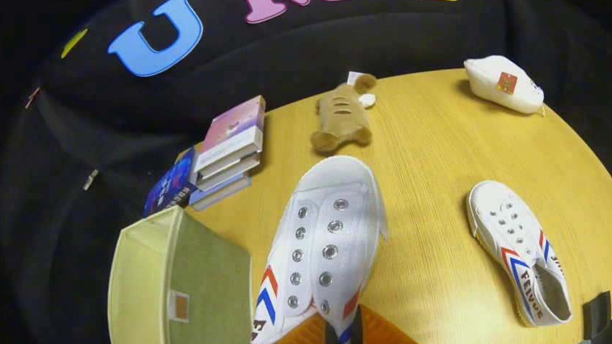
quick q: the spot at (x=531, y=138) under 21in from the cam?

Yes

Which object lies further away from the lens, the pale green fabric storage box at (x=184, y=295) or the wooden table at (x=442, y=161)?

The wooden table

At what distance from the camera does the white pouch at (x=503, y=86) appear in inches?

12.7in

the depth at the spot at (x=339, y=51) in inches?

24.6in

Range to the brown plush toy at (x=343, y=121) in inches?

17.7in

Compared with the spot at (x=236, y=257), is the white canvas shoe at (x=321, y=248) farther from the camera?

No

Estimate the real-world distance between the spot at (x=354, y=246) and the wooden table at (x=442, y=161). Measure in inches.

12.4in

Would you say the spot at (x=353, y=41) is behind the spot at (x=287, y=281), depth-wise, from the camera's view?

Yes

